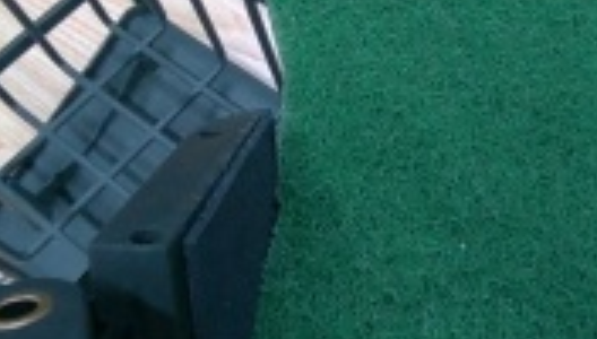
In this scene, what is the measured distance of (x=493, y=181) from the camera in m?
0.091

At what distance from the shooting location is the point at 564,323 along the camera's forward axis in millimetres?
82

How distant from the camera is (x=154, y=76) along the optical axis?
257 mm

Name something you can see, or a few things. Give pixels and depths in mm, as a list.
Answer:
- green scouring sponge [493, 242]: 88 mm
- basket [11, 103]: 247 mm

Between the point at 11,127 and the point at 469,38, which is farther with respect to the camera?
the point at 11,127

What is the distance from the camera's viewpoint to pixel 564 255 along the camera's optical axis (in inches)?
3.35

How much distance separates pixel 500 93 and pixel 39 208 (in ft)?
0.625

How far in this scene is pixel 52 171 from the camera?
0.255 meters

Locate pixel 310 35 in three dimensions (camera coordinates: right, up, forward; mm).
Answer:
(2, 20, 111)

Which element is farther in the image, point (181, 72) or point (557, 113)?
point (181, 72)

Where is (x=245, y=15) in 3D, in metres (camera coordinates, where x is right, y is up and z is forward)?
(-0.020, 0.063, 0.308)

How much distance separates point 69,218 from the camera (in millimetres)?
250

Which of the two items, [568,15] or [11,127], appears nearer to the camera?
[568,15]

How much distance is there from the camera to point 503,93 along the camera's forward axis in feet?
0.314

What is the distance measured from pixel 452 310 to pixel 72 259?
0.184 m

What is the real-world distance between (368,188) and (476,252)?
16mm

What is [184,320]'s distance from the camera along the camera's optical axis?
0.073m

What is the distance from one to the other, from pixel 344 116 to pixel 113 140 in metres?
0.166
